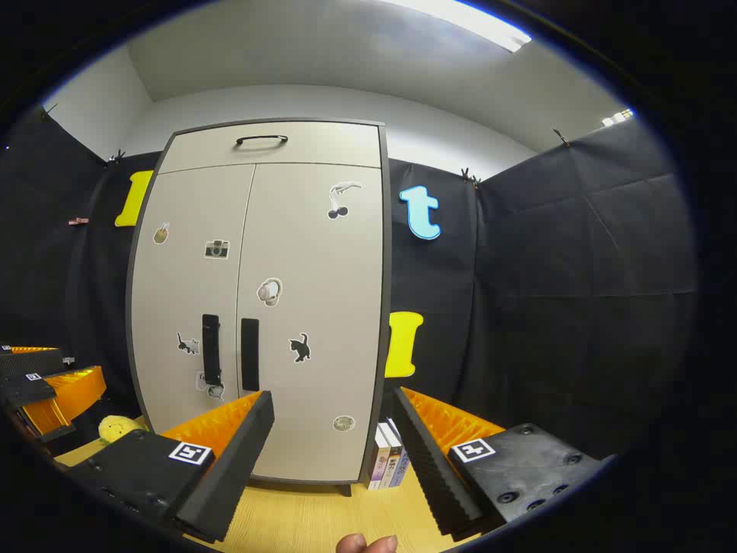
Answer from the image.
[request] Is it more than 40 cm from the camera to the spot at pixel (x=523, y=342)?
[reply] Yes
[request] what depth is the spot at pixel (x=491, y=276) at
[reply] 81.7 cm
[request] Guess how far the spot at pixel (x=441, y=395) is from the lens.
[reply] 88.9 cm
[request] What's the distance from my viewpoint to the spot at pixel (x=364, y=186)?
[reply] 44.2 cm
[request] Range to the spot at pixel (x=267, y=272)?
[reply] 40.3 cm
[request] I want to know how far the spot at pixel (x=379, y=188) is from the camera.
[reply] 44.7 cm
[request] Estimate the true distance between the spot at pixel (x=379, y=188) and the spot at pixel (x=441, y=395).
[reply] 91.5 cm
